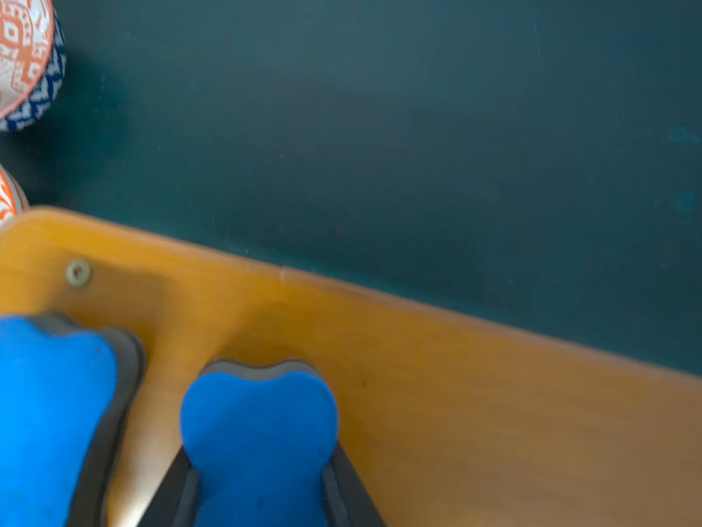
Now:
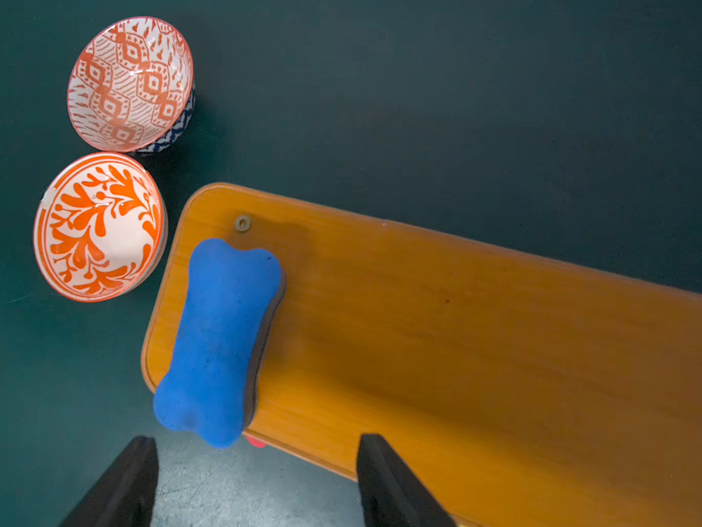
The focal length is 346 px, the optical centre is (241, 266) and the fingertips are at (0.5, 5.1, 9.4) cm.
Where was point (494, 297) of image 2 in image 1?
[423, 374]
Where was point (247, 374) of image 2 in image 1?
out of view
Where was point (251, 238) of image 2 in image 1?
[92, 295]
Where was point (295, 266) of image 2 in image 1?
[157, 336]
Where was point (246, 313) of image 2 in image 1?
[63, 440]
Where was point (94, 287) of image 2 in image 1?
out of view
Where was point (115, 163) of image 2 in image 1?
out of view
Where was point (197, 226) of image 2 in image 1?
[10, 275]
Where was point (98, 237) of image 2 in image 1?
out of view
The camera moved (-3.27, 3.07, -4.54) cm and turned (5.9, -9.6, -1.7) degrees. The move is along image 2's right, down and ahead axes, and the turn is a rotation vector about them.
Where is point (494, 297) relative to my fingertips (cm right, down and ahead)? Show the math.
In image 1: (423, 374)
Lens distortion: small
With the camera's turn undone = (423, 374) rotated by (-5.9, 9.6, 1.7) degrees = (511, 437)
Shift in y = 437 - 297 = 140 px
Pixels from centre = 437 - 266 = 171 px
Depth = (focal length × move down - pixels from centre × move ahead) / shift = (346 × 3.07 - 171 × (-4.54)) / 140 = (1062.22 - (-776.34)) / 140 = 1838.56 / 140 = 13.1 cm
Right of the camera = (x - centre x) × depth / focal length = (494 - 241) × 13.1 / 346 = 9.6 cm
Down from the camera = (y - centre y) × depth / focal length = (297 - 266) × 13.1 / 346 = 1.2 cm
From the fingertips = (right, down, depth) - fingertips = (9.6, 1.2, 13.1) - (0.5, 5.1, 9.4) = (9.1, -3.9, 3.7) cm
Between the fingers? no
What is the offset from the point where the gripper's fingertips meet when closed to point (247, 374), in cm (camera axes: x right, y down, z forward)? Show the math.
In image 1: out of view, so can't triangulate
Estimated depth ≈ 12.9 cm
Right of the camera ≈ 0.2 cm
Down from the camera ≈ 3.7 cm
From the fingertips = (right, down, depth) - fingertips = (0.2, 3.7, 12.9) - (0.5, 5.1, 9.4) = (-0.3, -1.4, 3.5) cm
Between the fingers? no
